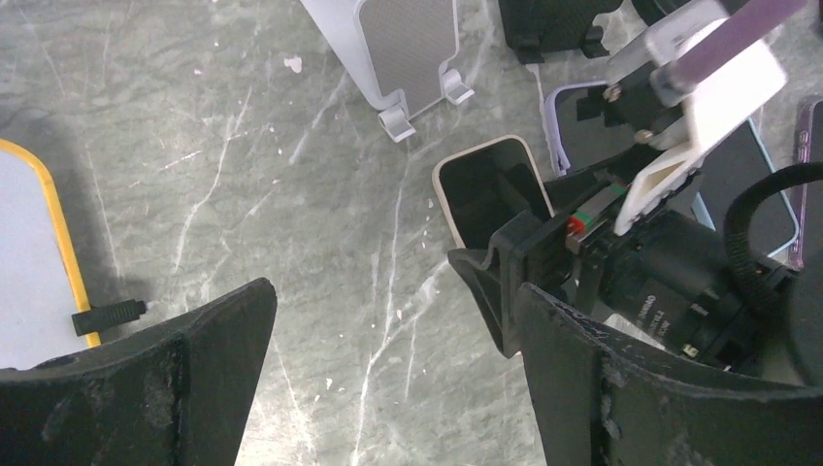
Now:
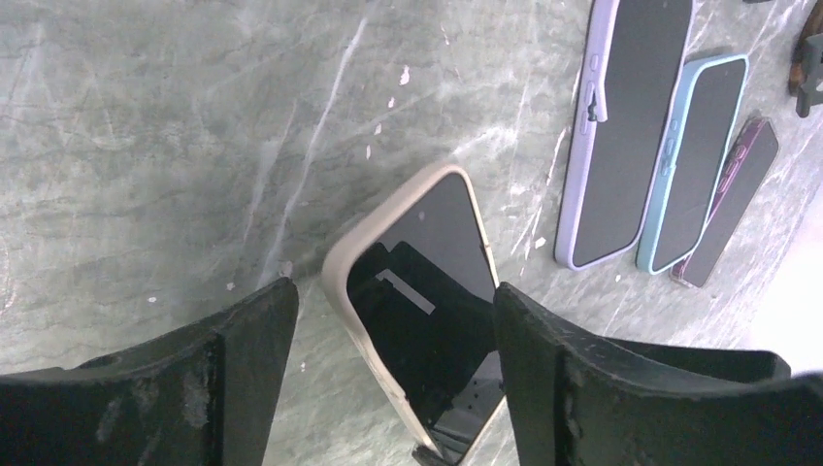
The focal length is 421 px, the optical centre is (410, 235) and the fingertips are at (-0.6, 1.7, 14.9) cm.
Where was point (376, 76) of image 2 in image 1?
[415, 209]
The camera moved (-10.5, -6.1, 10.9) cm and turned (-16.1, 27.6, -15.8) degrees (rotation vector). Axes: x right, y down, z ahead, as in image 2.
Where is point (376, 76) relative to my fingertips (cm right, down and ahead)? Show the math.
Match in image 1: (415, 209)
Lens distortion: small
With the camera's turn undone = (415, 209) rotated by (16.1, -27.6, 15.8) degrees = (218, 44)
Parallax in x = 218 - 376 = -158 px
Pixels from centre = 218 - 410 = -192 px
Depth = (focal length * move right - pixels from centre * move ahead) / parallax = (421 * (-10.5) - (-192) * 10.9) / (-158) = (-4420.5 - (-2092.8)) / (-158) = -2327.7 / (-158) = 14.7 cm
Right of the camera = (x - centre x) * depth / focal length = (376 - 410) * 14.7 / 421 = -1.2 cm
Down from the camera = (y - centre y) * depth / focal length = (76 - 235) * 14.7 / 421 = -5.6 cm
From the fingertips = (right, down, depth) - fingertips = (-1.2, -5.6, 14.7) - (-0.6, 1.7, 14.9) = (-0.6, -7.3, -0.2) cm
Would the fingertips close on that exact spot? no
